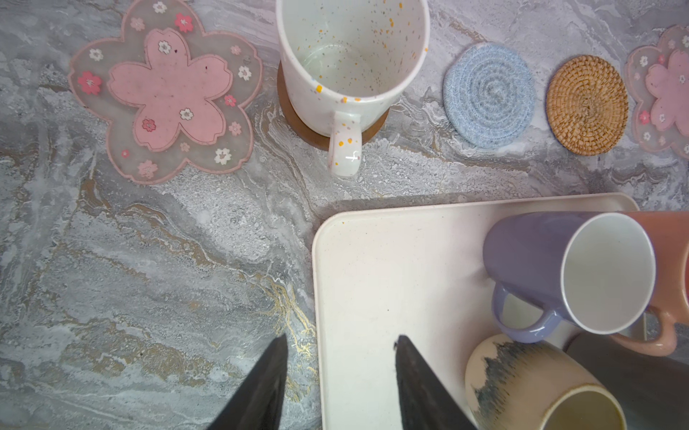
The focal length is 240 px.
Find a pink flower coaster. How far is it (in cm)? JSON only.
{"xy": [168, 81], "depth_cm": 21.4}
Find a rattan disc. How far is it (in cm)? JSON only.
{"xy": [587, 106], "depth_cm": 27.9}
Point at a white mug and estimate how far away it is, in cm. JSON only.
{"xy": [355, 45], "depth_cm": 21.5}
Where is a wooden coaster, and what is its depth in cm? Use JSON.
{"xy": [319, 141], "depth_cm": 22.6}
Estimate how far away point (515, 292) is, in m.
0.23
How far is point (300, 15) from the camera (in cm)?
16.4
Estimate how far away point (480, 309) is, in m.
0.26
